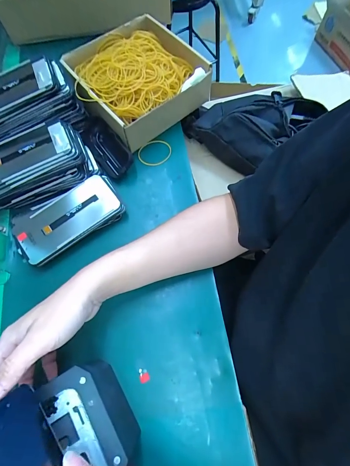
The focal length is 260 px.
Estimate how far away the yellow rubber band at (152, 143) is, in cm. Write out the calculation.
Endpoints: (137, 153), (171, 153)
Physical span ≈ 6.0 cm
Span in pixels = 171 - 137 = 34 px
Depth = focal length × physical span / span in pixels = 260 × 6.0 / 34 = 45.9 cm
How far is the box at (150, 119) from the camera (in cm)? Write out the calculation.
Endpoints: (88, 112), (189, 46)
Physical span ≈ 21.4 cm
Span in pixels = √((189 - 88)² + (112 - 46)²) = 121 px
Depth = focal length × physical span / span in pixels = 260 × 21.4 / 121 = 46.0 cm
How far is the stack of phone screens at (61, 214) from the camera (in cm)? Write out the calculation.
Endpoints: (18, 247), (117, 195)
Physical span ≈ 17.3 cm
Span in pixels = √((117 - 18)² + (247 - 195)²) = 112 px
Depth = focal length × physical span / span in pixels = 260 × 17.3 / 112 = 40.2 cm
